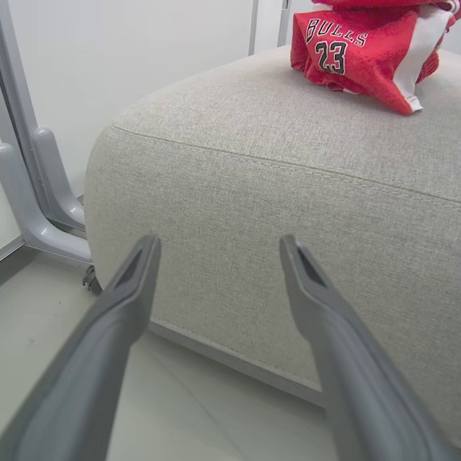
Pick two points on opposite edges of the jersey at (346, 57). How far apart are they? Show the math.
Physical size ~ 14.3 cm
Edge pixels: (290, 57), (438, 57)
Size in pixels = 438 - 290 = 148 px
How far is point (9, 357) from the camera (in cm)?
44.6
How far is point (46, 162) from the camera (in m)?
0.554
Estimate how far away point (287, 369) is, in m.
0.311
